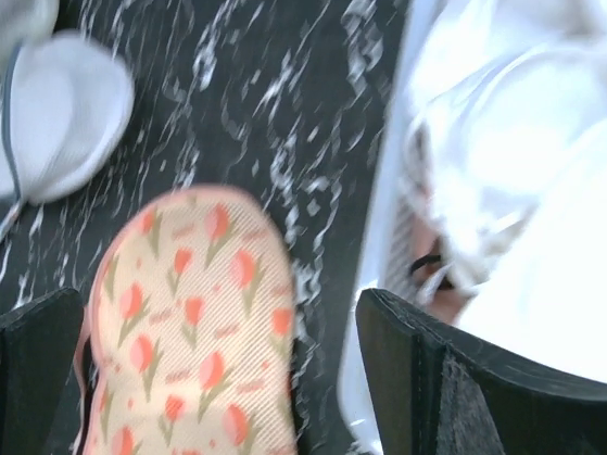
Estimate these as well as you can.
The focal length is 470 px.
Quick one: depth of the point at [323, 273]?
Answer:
387mm.
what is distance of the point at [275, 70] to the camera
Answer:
454mm.
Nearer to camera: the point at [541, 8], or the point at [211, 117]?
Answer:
The point at [541, 8].
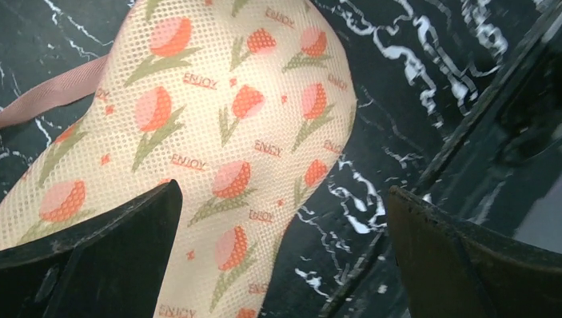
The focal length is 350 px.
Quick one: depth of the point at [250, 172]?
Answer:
236mm.
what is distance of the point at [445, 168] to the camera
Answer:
347mm.
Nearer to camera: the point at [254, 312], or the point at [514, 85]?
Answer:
The point at [254, 312].
